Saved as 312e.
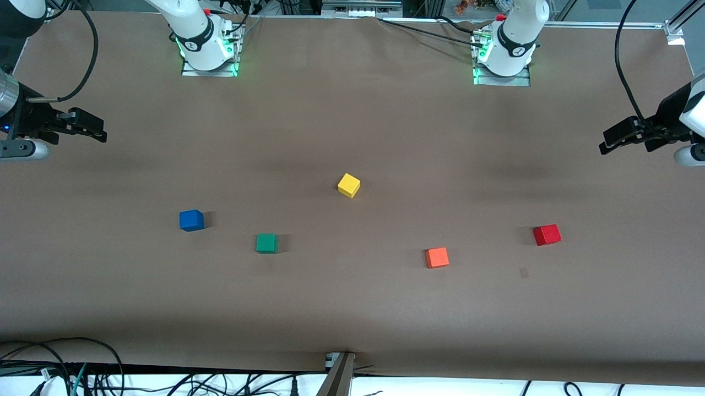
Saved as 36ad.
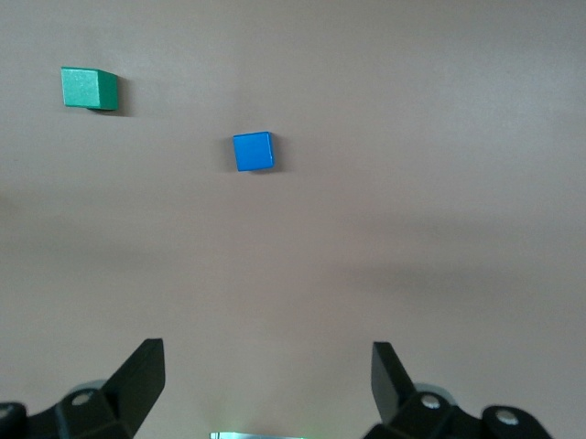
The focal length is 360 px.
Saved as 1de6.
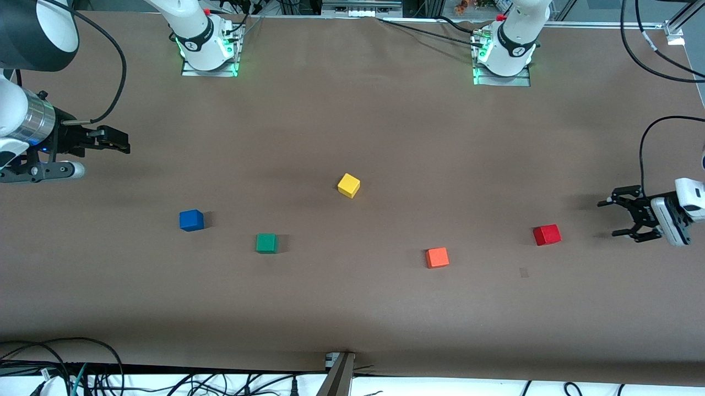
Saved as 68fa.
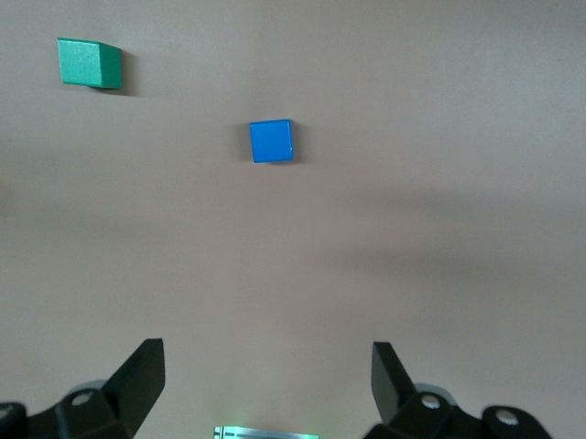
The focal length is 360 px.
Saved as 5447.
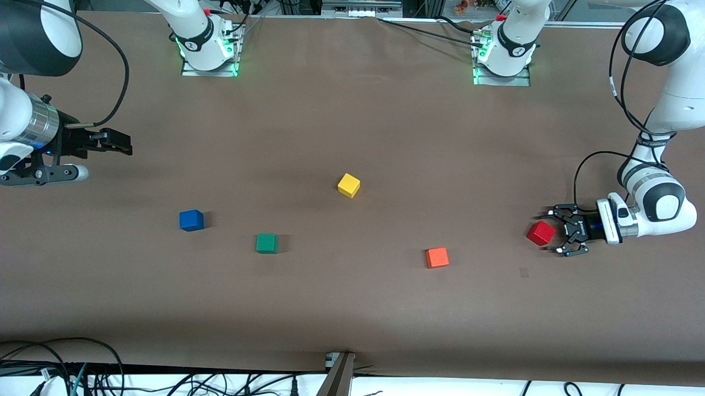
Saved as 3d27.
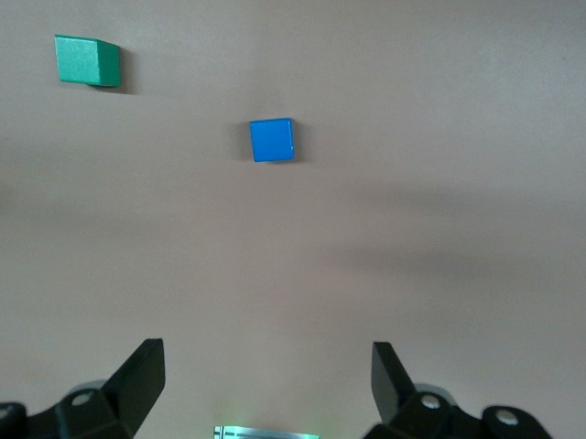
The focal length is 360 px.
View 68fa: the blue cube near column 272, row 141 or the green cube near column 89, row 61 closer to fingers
The blue cube

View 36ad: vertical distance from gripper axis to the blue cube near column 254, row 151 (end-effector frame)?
Up by 11.7 centimetres

